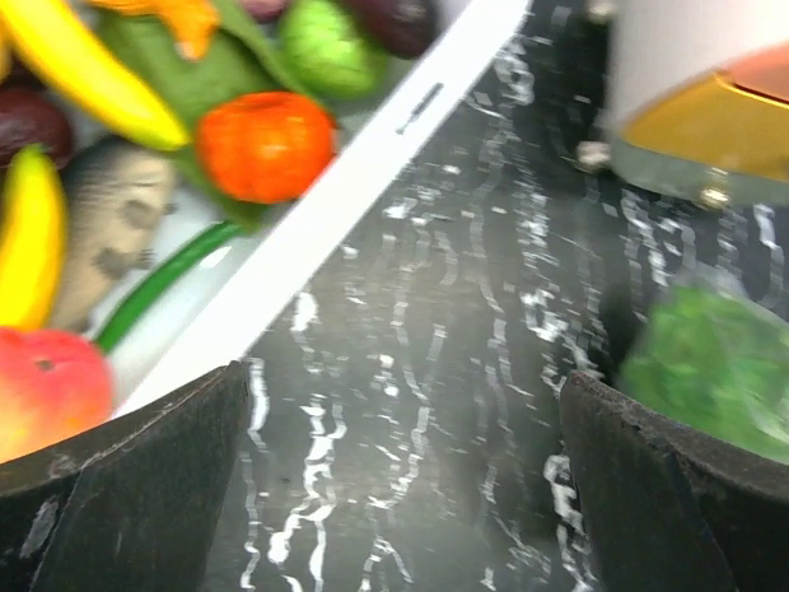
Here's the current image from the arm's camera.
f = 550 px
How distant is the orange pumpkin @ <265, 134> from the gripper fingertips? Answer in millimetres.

197 millimetres away.

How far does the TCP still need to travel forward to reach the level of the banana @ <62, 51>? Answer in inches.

Around 7.8 inches forward.

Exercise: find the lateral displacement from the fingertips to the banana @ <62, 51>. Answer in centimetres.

It's 17.7 centimetres to the left.

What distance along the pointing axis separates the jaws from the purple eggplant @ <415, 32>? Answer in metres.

Estimated 0.235 metres.

